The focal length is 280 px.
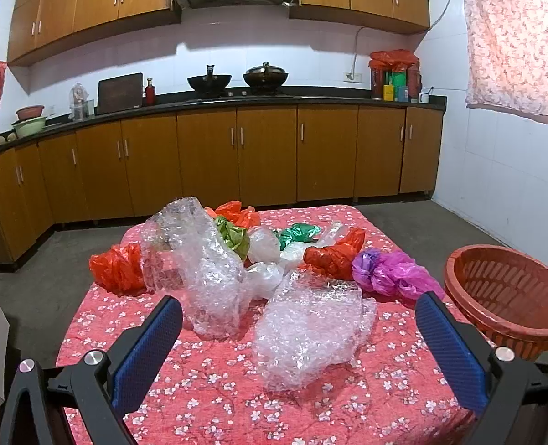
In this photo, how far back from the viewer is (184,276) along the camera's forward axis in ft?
1.011

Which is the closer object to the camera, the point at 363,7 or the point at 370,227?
the point at 370,227

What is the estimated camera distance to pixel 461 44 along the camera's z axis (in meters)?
1.367

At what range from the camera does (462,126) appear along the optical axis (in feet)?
5.161

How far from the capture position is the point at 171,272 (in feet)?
1.027

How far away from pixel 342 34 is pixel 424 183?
4.703 feet

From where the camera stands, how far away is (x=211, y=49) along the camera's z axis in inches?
74.21

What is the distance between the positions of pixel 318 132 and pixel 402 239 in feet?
2.781

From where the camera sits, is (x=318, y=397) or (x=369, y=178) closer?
(x=318, y=397)

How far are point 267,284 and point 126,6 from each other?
217.9cm

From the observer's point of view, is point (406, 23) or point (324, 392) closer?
point (324, 392)

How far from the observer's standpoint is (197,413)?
0.212 metres

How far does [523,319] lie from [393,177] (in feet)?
5.527

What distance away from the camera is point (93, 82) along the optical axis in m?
1.821

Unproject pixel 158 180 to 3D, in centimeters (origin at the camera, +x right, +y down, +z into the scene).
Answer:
(-75.7, -26.6, 172.3)

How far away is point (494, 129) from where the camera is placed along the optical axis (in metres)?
1.284

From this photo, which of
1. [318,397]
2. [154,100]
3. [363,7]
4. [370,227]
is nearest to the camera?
[318,397]

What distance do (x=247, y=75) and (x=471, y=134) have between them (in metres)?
1.603

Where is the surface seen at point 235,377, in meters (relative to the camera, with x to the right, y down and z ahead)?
(-0.042, 0.158, 0.256)

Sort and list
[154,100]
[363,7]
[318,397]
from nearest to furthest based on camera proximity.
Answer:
[318,397], [363,7], [154,100]

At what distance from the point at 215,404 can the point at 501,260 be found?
57.6cm

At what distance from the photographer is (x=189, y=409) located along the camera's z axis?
21.5cm

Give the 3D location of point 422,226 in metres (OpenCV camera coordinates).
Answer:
(0.964, 0.029, 1.651)
